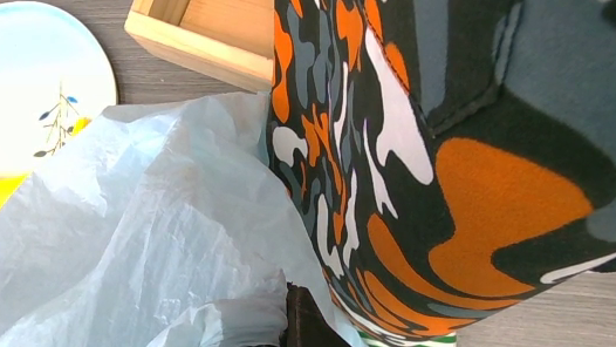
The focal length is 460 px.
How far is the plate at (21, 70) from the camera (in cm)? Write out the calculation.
Physical span ~ 16.0 cm
Edges: (18, 2), (18, 175)
Span in pixels = 175 - 2 = 173 px
Depth = focal length * physical span / span in pixels = 460 * 16.0 / 173 = 42.5 cm
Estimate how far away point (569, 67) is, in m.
0.047
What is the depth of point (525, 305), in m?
0.344
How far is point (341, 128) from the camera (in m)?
0.181
